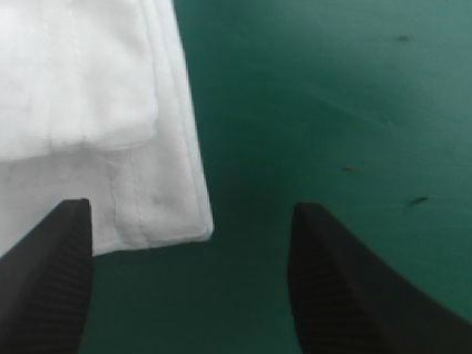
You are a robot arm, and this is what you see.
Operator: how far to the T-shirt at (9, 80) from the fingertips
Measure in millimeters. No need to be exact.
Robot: Approximately 54 mm.
